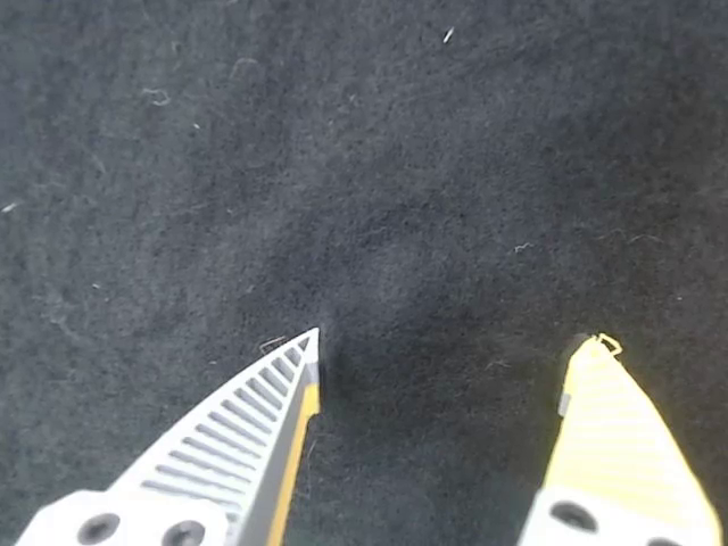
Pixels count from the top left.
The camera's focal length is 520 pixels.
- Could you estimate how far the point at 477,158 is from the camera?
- ~0.127m
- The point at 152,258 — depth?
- ~0.129m
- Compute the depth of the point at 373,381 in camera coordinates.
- ~0.133m
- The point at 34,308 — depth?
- ~0.130m
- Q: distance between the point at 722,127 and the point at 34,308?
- ~0.176m
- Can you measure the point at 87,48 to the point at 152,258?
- ~0.052m
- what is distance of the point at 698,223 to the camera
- ~0.128m
